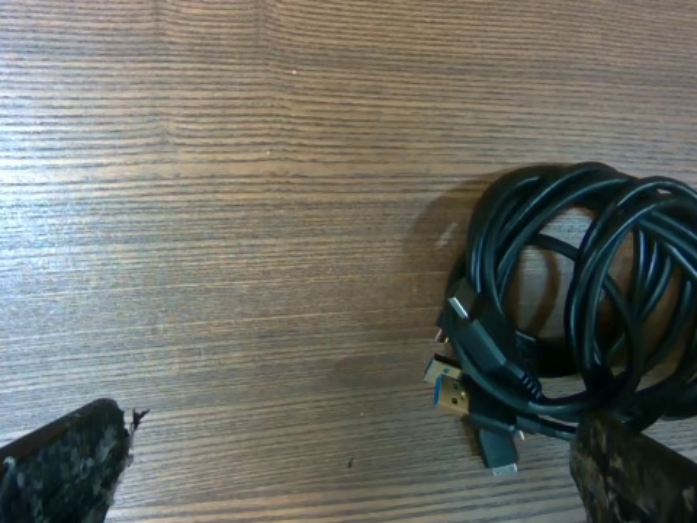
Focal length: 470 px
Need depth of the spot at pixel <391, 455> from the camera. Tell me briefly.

The distance from the camera to the spot at pixel <391, 455> is 8.0 inches.

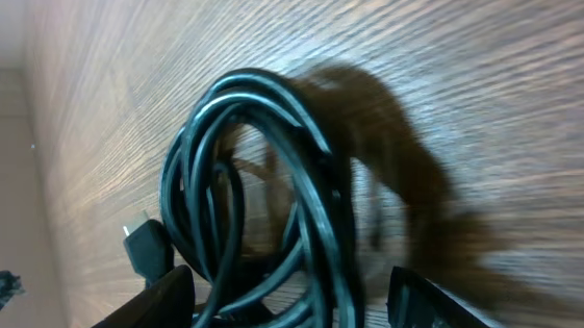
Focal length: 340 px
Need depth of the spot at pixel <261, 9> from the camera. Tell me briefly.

The distance from the camera to the spot at pixel <261, 9> is 5.5 inches.

